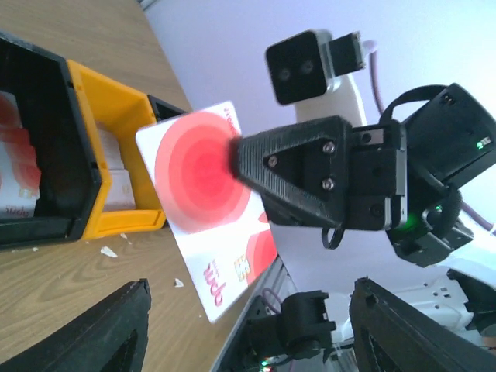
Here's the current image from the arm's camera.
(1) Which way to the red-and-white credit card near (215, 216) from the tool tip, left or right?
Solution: left
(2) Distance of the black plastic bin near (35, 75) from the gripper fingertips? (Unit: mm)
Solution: 327 mm
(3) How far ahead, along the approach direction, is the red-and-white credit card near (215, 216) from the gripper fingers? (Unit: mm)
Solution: 44 mm
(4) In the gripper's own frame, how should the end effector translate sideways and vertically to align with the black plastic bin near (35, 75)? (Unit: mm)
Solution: left by 211 mm, up by 45 mm
